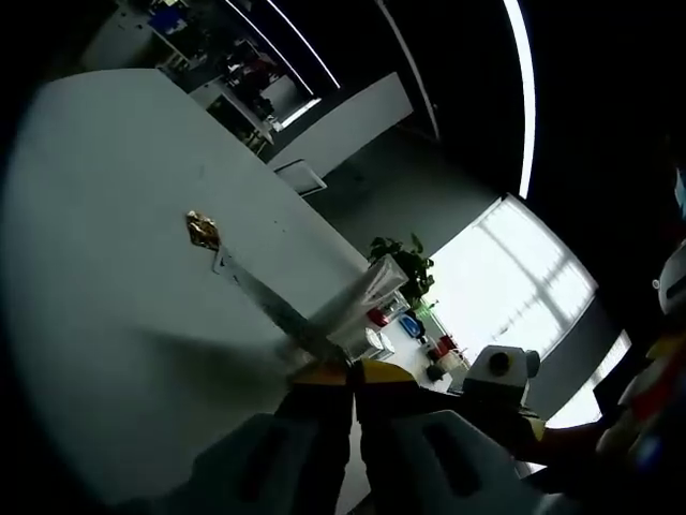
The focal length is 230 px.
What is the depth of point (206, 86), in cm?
127.9
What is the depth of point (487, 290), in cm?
211.8
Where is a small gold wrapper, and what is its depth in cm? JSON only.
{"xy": [204, 233], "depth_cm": 28.8}
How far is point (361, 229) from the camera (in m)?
3.09
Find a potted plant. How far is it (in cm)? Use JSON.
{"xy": [413, 263], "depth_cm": 99.6}
